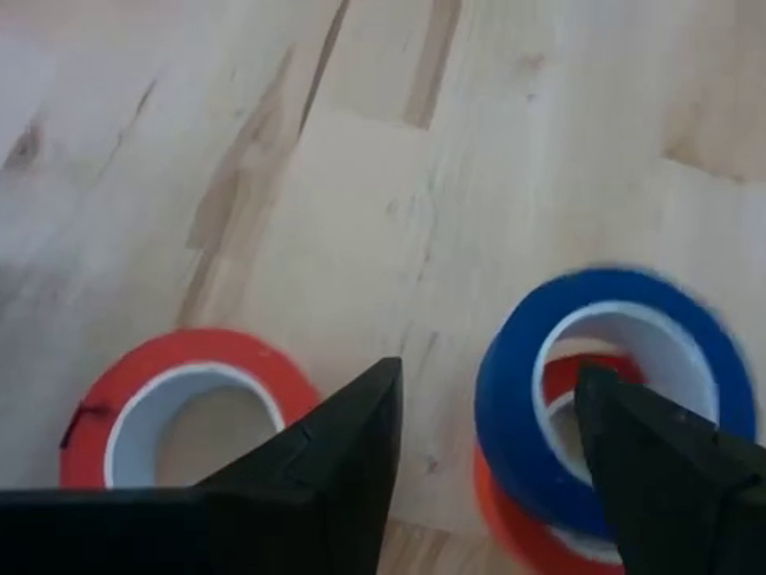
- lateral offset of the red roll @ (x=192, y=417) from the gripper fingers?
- left 8.3 cm
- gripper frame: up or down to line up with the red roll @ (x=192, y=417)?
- down
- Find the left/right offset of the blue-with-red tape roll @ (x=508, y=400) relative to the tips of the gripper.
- right 0.6 cm
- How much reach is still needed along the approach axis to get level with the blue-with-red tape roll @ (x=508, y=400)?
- approx. 1.4 cm
